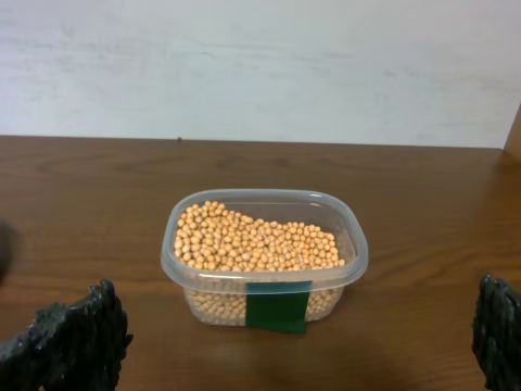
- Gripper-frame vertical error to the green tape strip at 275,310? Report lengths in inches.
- Shift 4.7 in down.
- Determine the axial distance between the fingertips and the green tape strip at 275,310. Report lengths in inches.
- The green tape strip at 275,310: 5.3 in.
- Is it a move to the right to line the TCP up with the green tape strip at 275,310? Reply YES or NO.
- NO
